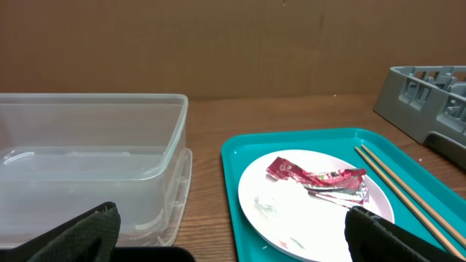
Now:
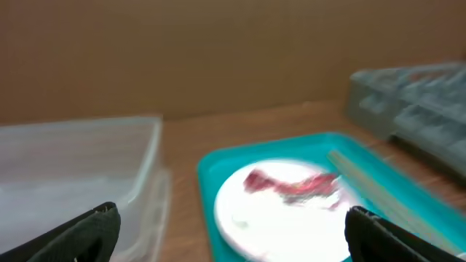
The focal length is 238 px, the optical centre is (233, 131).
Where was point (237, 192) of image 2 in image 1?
[261, 178]
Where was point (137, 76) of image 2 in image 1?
[167, 54]
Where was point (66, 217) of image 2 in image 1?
[94, 184]
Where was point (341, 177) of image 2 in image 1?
[368, 174]
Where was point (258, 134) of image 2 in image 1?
[284, 122]
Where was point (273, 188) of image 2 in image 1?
[297, 178]
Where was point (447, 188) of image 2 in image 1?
out of view
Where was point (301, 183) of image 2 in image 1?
[326, 176]
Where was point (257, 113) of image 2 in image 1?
[283, 101]
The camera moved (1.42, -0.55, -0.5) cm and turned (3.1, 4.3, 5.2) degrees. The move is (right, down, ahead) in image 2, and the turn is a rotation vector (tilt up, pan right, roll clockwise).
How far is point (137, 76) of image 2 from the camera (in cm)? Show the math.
In image 1: (167, 54)
Lens distortion: small
Without the rotation = (167, 54) rotated by (-3.1, -4.3, -5.2) degrees = (142, 73)
Parallax in x = 142 - 137 = 5 px, too small to triangulate
Depth by eye ≈ 55.0 cm
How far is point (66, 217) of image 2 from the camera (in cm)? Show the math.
In image 1: (94, 184)
Lens distortion: small
Without the rotation = (94, 184) rotated by (-3.1, -4.3, -5.2) degrees = (73, 215)
Parallax in x = 73 - 66 = 7 px, too small to triangulate
Depth by eye ≈ 32.4 cm
